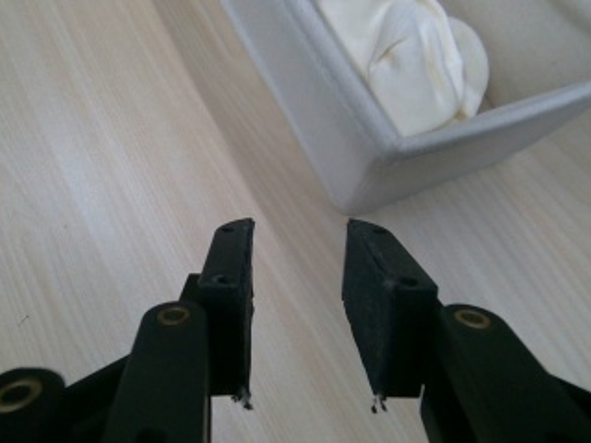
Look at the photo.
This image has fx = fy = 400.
distance from camera to the spot at pixel (87, 272) (meters) = 0.220
distance from camera to the spot at pixel (24, 117) (meters) = 0.233
distance from camera to the spot at pixel (12, 307) (meters) = 0.216
distance from camera to the spot at pixel (255, 170) (meters) = 0.230
distance from camera to the spot at pixel (218, 23) (meters) = 0.243
distance from camera to the spot at pixel (45, 32) (meters) = 0.241
the spot at pixel (505, 314) depth from viewpoint (meters) = 0.221
